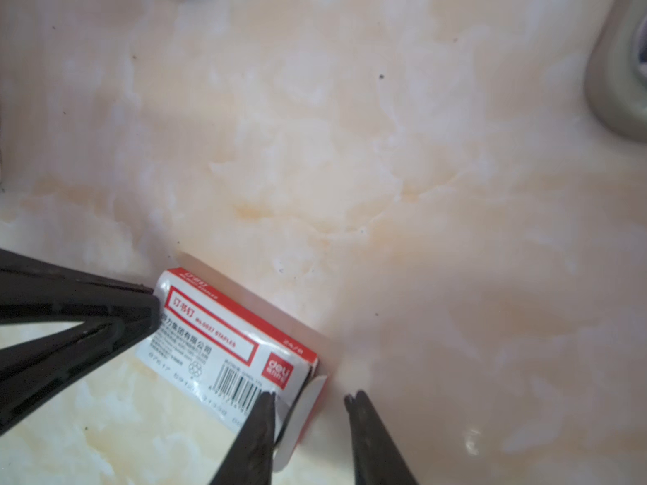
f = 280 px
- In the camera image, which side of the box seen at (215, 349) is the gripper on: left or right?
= right
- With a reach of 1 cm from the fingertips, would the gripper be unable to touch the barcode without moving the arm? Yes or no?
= yes
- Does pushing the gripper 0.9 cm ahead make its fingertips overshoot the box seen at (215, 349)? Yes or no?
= no
